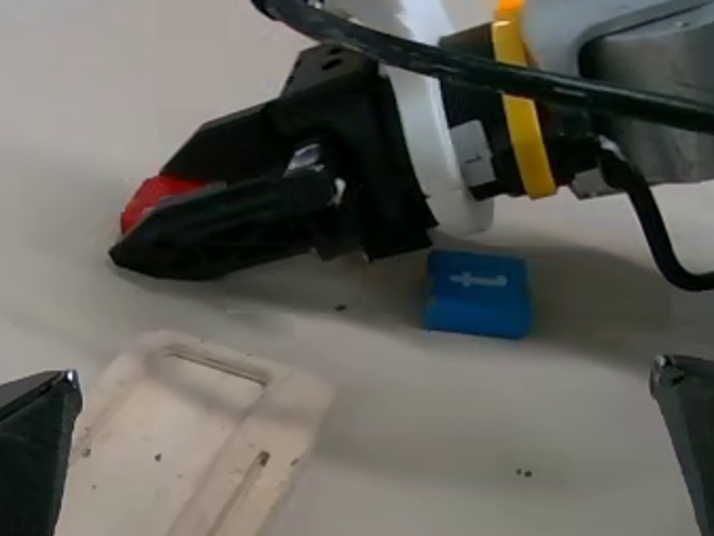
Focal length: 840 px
[INFO] the blue tile seen at (475, 295) camera depth: 25.1 cm
